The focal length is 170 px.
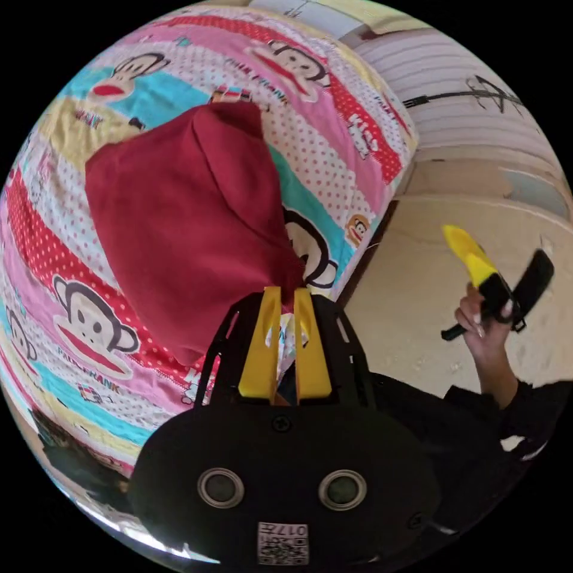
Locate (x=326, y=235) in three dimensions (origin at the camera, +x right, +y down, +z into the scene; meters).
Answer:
(0.079, -0.100, 0.317)

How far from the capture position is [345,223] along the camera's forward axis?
328 mm

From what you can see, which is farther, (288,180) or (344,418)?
(288,180)

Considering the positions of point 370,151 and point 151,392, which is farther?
point 370,151

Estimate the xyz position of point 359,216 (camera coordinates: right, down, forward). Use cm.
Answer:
(16.1, -15.8, 33.9)

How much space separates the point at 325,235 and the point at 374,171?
0.744 ft

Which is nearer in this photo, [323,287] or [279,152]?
[279,152]

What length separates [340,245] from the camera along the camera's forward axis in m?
0.334

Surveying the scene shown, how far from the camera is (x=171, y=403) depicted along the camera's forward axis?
0.243m

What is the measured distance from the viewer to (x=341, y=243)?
1.098 feet

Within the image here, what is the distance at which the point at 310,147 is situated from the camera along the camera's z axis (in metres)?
0.255

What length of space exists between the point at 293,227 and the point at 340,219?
0.108 meters

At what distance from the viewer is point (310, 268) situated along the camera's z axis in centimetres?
31.5

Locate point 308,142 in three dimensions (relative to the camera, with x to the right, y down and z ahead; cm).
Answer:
(4.1, -27.1, 25.1)

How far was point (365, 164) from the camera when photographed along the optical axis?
0.309 meters

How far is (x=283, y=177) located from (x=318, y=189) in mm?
72

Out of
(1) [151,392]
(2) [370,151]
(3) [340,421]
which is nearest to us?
(3) [340,421]

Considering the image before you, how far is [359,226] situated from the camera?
34.7 cm

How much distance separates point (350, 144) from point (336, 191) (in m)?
0.133

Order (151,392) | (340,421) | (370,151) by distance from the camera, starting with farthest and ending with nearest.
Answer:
(370,151) → (151,392) → (340,421)

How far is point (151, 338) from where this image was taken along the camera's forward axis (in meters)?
0.213

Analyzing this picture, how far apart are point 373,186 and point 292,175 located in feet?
0.706

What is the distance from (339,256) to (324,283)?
6.6cm
